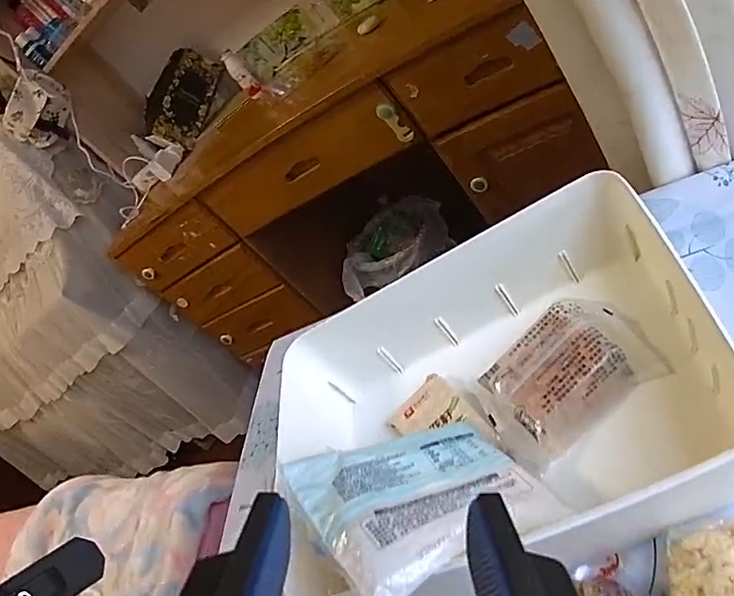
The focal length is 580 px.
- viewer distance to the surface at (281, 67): 138.4 cm
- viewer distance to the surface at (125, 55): 150.1 cm
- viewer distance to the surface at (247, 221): 124.3 cm
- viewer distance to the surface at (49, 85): 124.3 cm
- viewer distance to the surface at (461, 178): 109.2 cm
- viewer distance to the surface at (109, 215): 146.8 cm
